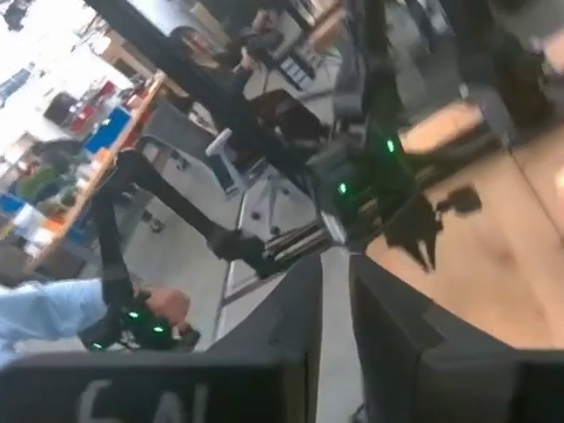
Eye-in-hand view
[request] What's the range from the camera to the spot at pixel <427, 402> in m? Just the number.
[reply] 0.060
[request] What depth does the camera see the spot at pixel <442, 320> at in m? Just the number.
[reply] 0.066
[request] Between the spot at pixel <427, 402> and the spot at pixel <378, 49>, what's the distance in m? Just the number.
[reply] 0.447
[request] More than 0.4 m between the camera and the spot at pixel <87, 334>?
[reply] yes
